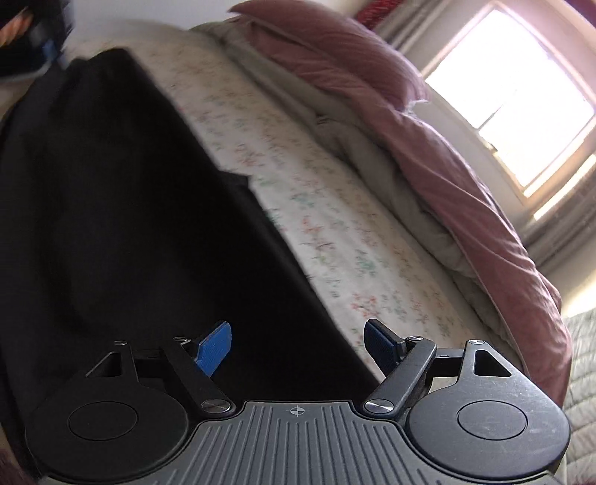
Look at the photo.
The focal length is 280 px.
Question: Which is closest to the camera between the spot at [262, 322] and the spot at [478, 93]?
(A) the spot at [478, 93]
(B) the spot at [262, 322]
Answer: B

Question: how far between the spot at [75, 272] and the spot at [387, 62]
(A) 431 millimetres
(B) 762 millimetres
Answer: B

Question: Depth estimate for the spot at [423, 104], please.
(A) 1886 millimetres
(B) 884 millimetres
(C) 4025 millimetres
(D) 414 millimetres
Answer: A

Question: i need the depth for the spot at [443, 335]
(A) 276 millimetres
(B) 402 millimetres
Answer: B

Question: Give me the range from the camera to the spot at [348, 253].
(A) 662 millimetres
(B) 358 millimetres
Answer: B

Question: How much distance lies between the spot at [348, 253] and the spot at [443, 335], point to point?
(A) 132 millimetres
(B) 223 millimetres
Answer: B

